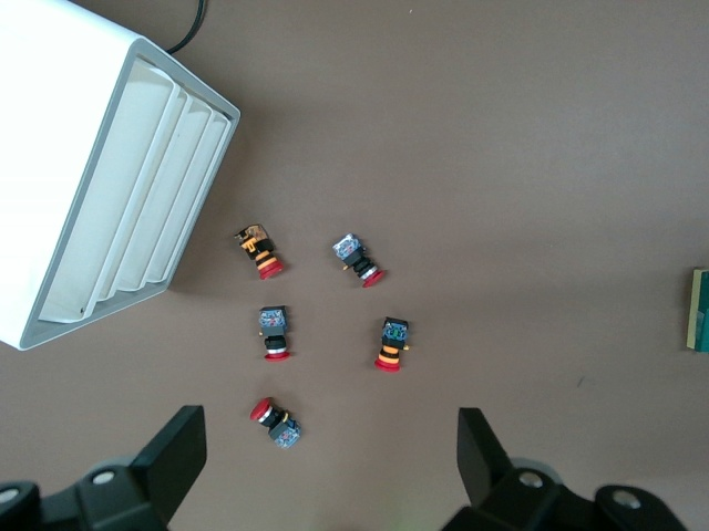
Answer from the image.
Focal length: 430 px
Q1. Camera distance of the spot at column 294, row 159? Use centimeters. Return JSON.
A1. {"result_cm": 61.7}

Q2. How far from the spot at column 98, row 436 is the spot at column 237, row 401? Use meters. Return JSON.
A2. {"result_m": 0.237}

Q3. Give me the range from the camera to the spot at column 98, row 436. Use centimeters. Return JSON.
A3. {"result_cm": 68.3}

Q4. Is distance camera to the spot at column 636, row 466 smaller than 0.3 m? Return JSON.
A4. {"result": false}

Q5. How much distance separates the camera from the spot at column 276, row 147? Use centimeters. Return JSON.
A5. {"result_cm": 61.5}

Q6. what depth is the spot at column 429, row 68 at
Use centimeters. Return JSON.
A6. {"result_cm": 59.7}

